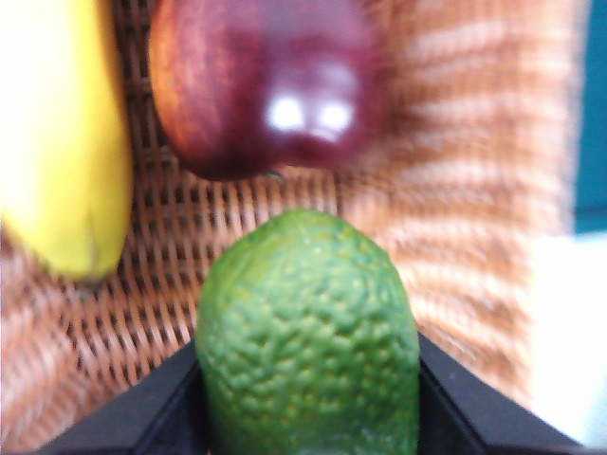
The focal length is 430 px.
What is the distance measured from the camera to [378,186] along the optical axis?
0.561 ft

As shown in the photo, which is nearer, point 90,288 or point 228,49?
point 228,49

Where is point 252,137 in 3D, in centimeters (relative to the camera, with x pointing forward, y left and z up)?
(10.7, 1.4, 2.2)

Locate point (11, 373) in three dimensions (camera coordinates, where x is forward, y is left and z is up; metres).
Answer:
(0.147, 0.102, -0.050)

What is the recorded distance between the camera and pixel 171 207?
6.26 inches

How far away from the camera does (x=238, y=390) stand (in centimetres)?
7.7

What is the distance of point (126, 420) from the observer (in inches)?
2.96

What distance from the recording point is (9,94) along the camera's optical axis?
4.19 inches

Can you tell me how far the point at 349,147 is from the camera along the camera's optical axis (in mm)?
120

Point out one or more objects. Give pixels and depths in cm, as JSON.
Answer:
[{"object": "avocado", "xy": [303, 303], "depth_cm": 7.6}, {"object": "banana", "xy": [62, 142], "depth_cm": 11.3}, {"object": "dark purple fruit", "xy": [276, 86], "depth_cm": 10.1}]

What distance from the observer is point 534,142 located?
4.79 inches

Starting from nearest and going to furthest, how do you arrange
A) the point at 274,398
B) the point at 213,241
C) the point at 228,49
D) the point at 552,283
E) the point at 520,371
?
1. the point at 274,398
2. the point at 228,49
3. the point at 520,371
4. the point at 213,241
5. the point at 552,283

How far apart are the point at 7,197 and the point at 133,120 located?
0.05 meters

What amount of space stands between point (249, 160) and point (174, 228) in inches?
2.45

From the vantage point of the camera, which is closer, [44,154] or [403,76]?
[44,154]

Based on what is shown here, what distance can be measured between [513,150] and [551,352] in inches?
5.35

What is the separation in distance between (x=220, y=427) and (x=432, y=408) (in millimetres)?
42

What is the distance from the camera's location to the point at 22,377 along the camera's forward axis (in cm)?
15.0
